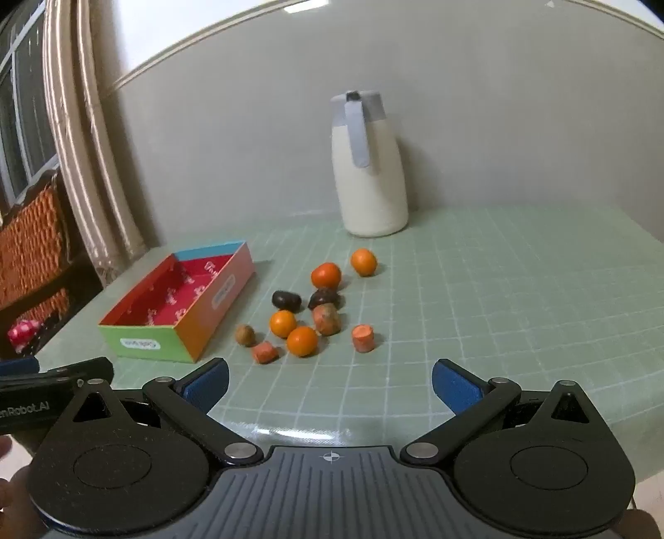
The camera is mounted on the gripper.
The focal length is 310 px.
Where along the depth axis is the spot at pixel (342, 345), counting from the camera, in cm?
About 32.5cm.

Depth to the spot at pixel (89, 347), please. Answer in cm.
Approximately 40.2cm.

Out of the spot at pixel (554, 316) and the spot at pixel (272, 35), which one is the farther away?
I think the spot at pixel (272, 35).

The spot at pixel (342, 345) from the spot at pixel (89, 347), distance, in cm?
It comes to 42.9cm.

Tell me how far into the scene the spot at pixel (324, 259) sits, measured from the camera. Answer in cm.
It's 51.6cm away.

